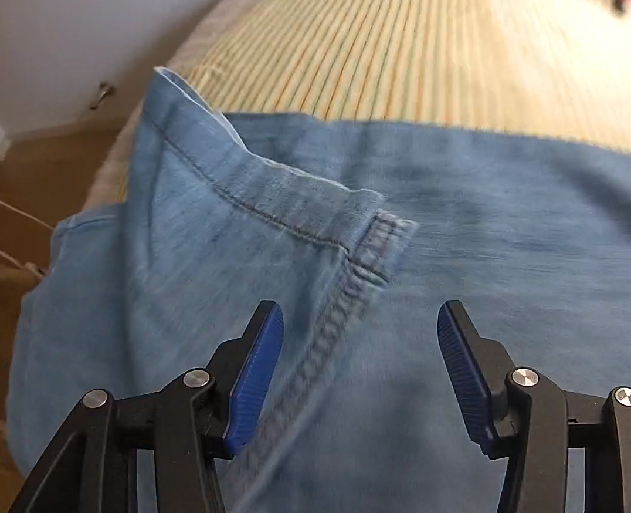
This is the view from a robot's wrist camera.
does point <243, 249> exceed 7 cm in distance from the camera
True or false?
True.
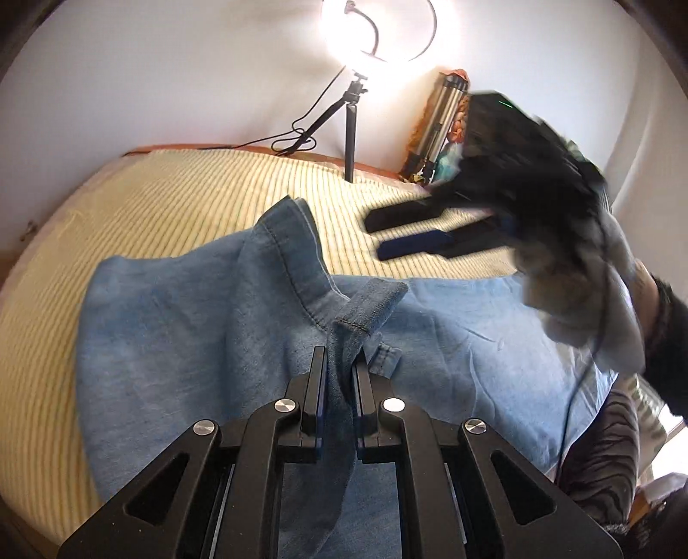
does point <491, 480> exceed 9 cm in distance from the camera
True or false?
False.
